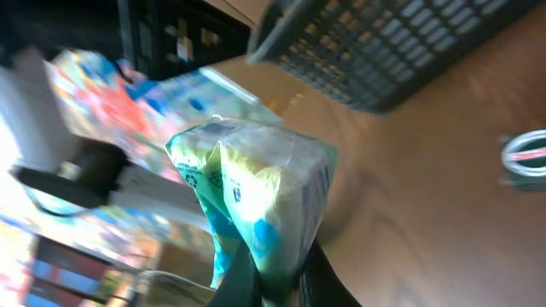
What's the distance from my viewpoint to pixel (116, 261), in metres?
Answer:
roughly 1.485 m
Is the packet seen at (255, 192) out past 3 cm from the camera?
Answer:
yes
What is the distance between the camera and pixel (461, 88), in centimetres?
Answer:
roughly 43.2 cm
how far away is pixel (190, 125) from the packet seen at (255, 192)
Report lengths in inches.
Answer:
roughly 41.7 in
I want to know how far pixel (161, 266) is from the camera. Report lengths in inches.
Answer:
roughly 61.1 in
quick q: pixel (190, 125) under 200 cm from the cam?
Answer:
yes
